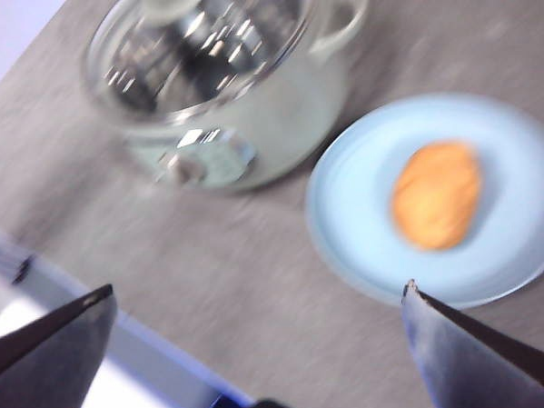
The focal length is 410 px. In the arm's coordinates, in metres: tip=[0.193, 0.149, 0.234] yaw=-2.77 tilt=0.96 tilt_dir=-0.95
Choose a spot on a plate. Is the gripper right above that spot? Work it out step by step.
Plate: at (357, 240)
Where the gripper would land: (355, 396)
Gap right in the image ≈ 0.019 m
Gap up in the image ≈ 0.125 m
Image right, in the arm's axes = (cos(yaw), sin(yaw)) = (cos(-2.77), sin(-2.77)) = (-0.932, -0.363)
Image up, in the arm's axes = (-sin(yaw), cos(yaw)) = (0.363, -0.932)
Move = gap right × image right + gap up × image up = 0.019 × (-0.932, -0.363) + 0.125 × (0.363, -0.932) = (0.028, -0.123) m
New position = tip + move = (0.193, 0.149) + (0.028, -0.123) = (0.221, 0.026) m
Distance to move = √(0.028² + (-0.123)²) = 0.126 m
Lined up (within 0.02 m)? 0.126 ≥ 0.02, so no
